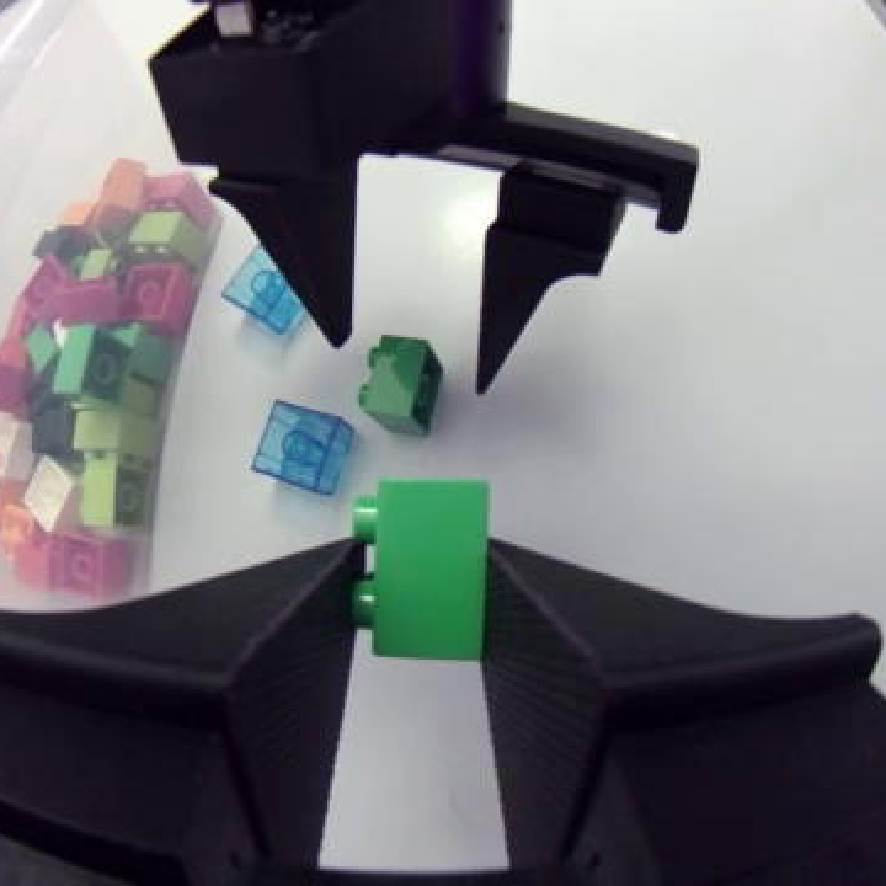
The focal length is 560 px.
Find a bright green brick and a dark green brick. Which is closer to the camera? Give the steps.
Bright green brick: at (427, 572), depth ≈ 9.7 cm
Dark green brick: at (404, 385), depth ≈ 20.9 cm
Compare the depths: 9.7 < 20.9
Answer: bright green brick
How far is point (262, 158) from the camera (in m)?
0.094
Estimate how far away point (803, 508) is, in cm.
18.6
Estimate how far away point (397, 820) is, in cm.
18.8
